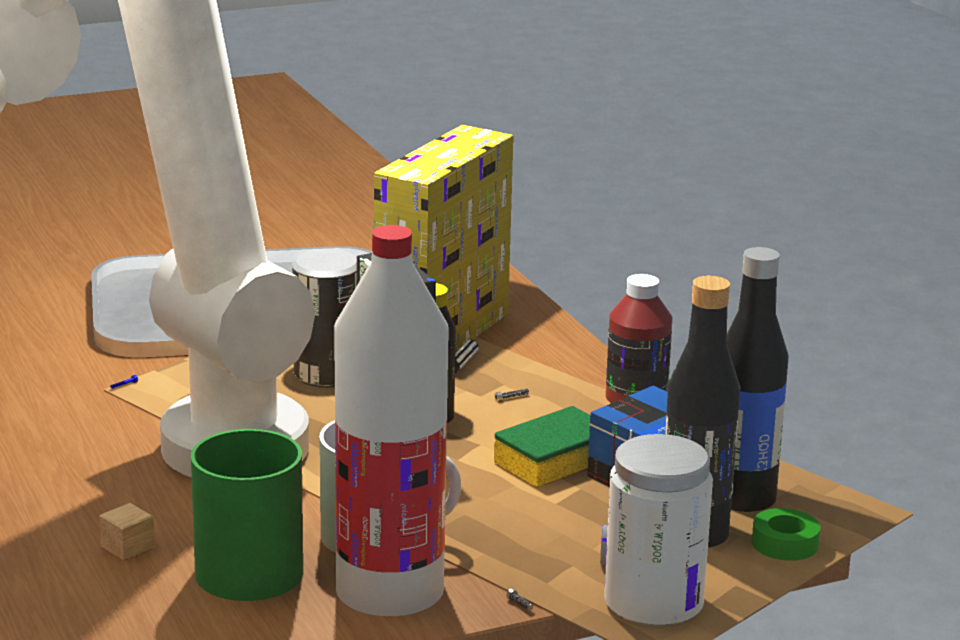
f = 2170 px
Q1. Between the bolt at (518,599) and pixel (901,44), how much farther out is the latter? Answer in a sentence.
A1. From the viewpoint, pixel (901,44) is farther than the bolt at (518,599) by approximately 467 centimetres.

Q2. Is it pixel (533,276) or pixel (174,271) that's farther from the camera? Answer in a sentence.
A2. Depth comparison of pixel (533,276) and pixel (174,271): the farther is pixel (533,276).

Q3. What's the depth of the bottle at (708,396) in this frame? Answer in a sentence.
A3. Seen from the camera, the bottle at (708,396) lies at a depth of 178 centimetres.

Q4. Straight-line distance, pixel (607,528) to the bottle at (708,396)? Answer in a sentence.
A4. The 3D distance between pixel (607,528) and the bottle at (708,396) comes to 14 centimetres.

Q5. How much greater is the camera distance to pixel (657,52) than to pixel (772,363)? Answer in a sentence.
A5. Relative to pixel (772,363), pixel (657,52) is further back by 444 centimetres.

Q6. Give the depth of pixel (607,528) relative to the camera. Answer in a sentence.
A6. Pixel (607,528) sits 179 centimetres from the camera.

Q7. Report the depth value at pixel (127,525). Answer in a sentence.
A7. The range from the camera to pixel (127,525) is 179 centimetres.

